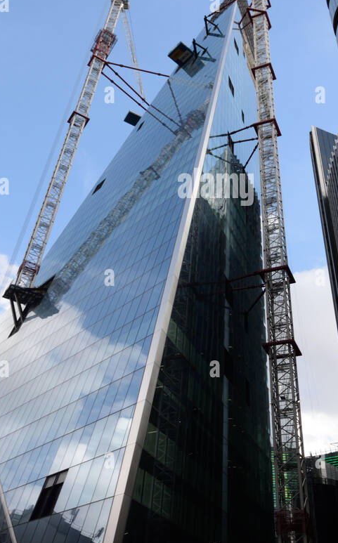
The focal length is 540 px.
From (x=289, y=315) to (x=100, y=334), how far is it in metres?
19.6

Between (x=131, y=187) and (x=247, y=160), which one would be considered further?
(x=247, y=160)

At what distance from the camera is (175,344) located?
3649 cm

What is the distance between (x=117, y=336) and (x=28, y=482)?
1022 cm

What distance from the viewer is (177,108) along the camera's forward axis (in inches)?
2619

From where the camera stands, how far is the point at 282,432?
46457 mm

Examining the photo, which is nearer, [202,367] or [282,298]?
[202,367]

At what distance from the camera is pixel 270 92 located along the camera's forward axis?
65.8 meters

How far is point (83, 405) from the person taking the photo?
3549cm

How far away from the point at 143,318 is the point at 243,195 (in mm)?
36107

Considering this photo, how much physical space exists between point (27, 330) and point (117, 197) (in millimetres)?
17626

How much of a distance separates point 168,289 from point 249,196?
36695 mm

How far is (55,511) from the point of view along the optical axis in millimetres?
30742

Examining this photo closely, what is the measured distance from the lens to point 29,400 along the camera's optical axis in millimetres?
44594

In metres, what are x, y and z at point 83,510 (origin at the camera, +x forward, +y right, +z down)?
(28.81, -4.22, 11.92)

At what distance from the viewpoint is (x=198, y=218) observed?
151 feet

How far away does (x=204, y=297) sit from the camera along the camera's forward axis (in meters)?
45.0

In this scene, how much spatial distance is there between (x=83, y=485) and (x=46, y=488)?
3983mm

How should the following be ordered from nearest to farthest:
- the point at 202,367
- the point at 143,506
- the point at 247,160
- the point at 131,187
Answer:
the point at 143,506, the point at 202,367, the point at 131,187, the point at 247,160

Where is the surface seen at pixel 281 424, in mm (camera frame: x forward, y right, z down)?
(46785, 9717, 13031)

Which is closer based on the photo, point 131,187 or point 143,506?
point 143,506

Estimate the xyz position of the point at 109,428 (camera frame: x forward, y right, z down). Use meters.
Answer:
(31.04, -3.17, 8.60)

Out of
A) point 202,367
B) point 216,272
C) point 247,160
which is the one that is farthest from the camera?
point 247,160
